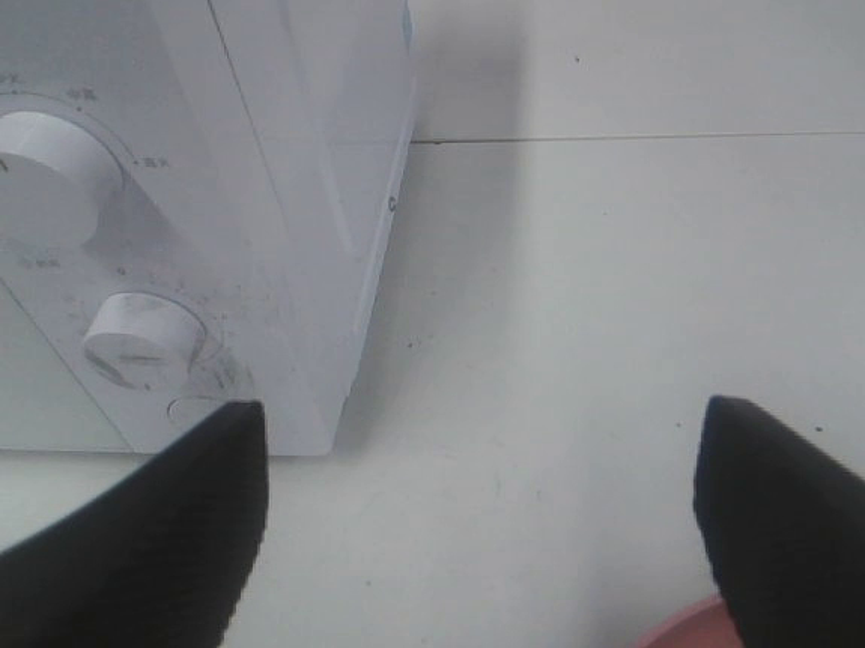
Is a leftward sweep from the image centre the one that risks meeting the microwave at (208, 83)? yes
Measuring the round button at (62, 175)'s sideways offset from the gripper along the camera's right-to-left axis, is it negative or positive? positive
